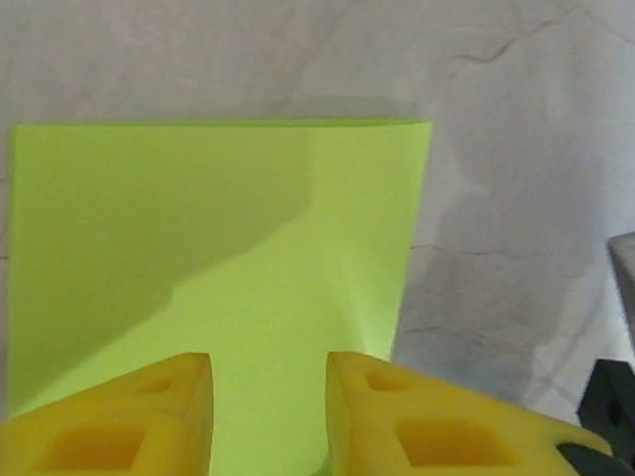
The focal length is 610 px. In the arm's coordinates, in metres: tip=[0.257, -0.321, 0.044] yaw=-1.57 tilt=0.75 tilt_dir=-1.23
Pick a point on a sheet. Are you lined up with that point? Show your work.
Sheet: pixel (211, 278)
Where the gripper would land if lowered vertically: (176, 325)
Gap right in the image ≈ 0.008 m
Gap up in the image ≈ 0.007 m
Image right, in the arm's axes = (cos(yaw), sin(yaw)) = (cos(-1.57), sin(-1.57)) = (0.001, -1.000)
Image up, in the arm's axes = (-sin(yaw), cos(yaw)) = (1.000, 0.001)
Move = gap right × image right + gap up × image up = 0.008 × (0.001, -1.000) + 0.007 × (1.000, 0.001) = (0.007, -0.008) m
Goal = tip + move = (0.257, -0.321) + (0.007, -0.008) = (0.264, -0.329) m
Length of the move = √(0.007² + (-0.008)²) = 0.011 m
Lined up (within 0.02 m)? 0.011 < 0.02, so yes
